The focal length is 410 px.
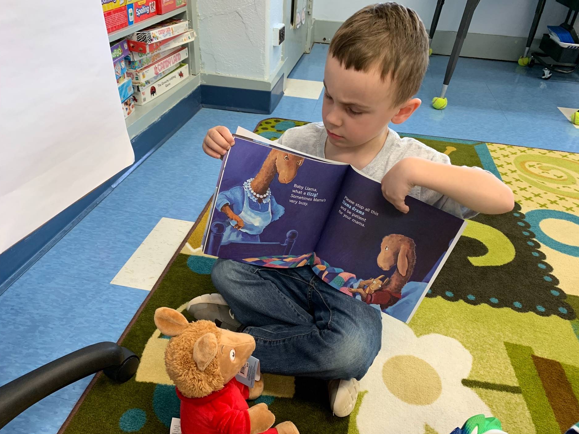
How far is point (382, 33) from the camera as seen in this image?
22.9 inches

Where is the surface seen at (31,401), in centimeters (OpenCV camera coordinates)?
(-36, 26, 58)

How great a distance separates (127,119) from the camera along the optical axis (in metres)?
1.29

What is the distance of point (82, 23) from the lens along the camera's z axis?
361 millimetres

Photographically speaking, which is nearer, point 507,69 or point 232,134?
point 232,134

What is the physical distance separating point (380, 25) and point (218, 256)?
0.44 metres

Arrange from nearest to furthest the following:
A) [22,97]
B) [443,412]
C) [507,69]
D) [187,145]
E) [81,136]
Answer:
[22,97] → [81,136] → [443,412] → [187,145] → [507,69]

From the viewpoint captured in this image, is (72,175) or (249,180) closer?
(72,175)

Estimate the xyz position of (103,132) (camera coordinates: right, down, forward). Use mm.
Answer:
(-191, -86, 423)

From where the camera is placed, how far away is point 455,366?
79 centimetres

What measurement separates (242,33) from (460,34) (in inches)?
39.1

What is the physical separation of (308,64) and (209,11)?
3.35ft

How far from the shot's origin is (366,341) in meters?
0.70

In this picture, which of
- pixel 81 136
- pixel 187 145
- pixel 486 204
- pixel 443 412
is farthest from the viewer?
pixel 187 145

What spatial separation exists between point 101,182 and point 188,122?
1.28 metres

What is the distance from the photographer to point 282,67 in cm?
190

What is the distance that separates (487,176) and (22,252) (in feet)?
3.06

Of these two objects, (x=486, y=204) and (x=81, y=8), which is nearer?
(x=81, y=8)

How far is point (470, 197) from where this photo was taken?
55 centimetres

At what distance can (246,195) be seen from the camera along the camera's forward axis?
658 millimetres

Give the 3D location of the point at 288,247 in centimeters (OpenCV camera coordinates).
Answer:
(0, 5, 71)

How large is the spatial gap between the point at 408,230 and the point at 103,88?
45 cm

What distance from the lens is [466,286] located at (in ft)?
3.20
